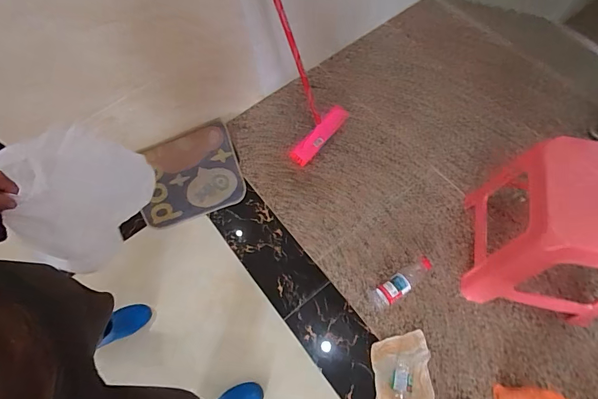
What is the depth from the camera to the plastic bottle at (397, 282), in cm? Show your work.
Opposite edges: (373, 304), (430, 262)
Real size parallel to the image plane ≈ 22.4 cm
Size in pixels = √((430 − 373)² + (304 − 262)²) = 71 px
Focal length ≈ 370 px
Distance = focal length × real size / size in pixels = 370 × 22.4 / 71 = 116.7 cm
